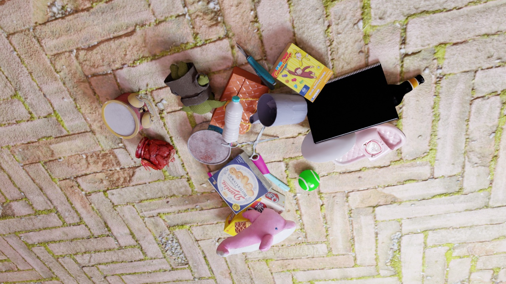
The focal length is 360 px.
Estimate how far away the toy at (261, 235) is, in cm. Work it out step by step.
Opposite edges: (221, 242), (293, 231)
Actual size across the view ~ 23.3 cm
Size in the image = sqrt((293 - 221)**2 + (242 - 231)**2) = 73 px
Distance = focal length * actual size / size in the image = 360 * 23.3 / 73 = 114.9 cm
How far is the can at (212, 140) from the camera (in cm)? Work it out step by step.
Opposite edges: (187, 148), (231, 148)
Actual size across the view ~ 12.9 cm
Size in the image = 231 - 187 = 44 px
Distance = focal length * actual size / size in the image = 360 * 12.9 / 44 = 105.5 cm
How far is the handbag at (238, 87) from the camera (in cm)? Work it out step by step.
Opposite edges: (248, 71), (222, 128)
Actual size across the view ~ 17.0 cm
Size in the image = sqrt((248 - 222)**2 + (128 - 71)**2) = 63 px
Distance = focal length * actual size / size in the image = 360 * 17.0 / 63 = 97.1 cm
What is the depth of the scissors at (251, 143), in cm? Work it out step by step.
Opposite edges: (221, 144), (278, 137)
Actual size across the view ~ 16.6 cm
Size in the image = sqrt((278 - 221)**2 + (144 - 137)**2) = 57 px
Distance = focal length * actual size / size in the image = 360 * 16.6 / 57 = 104.8 cm
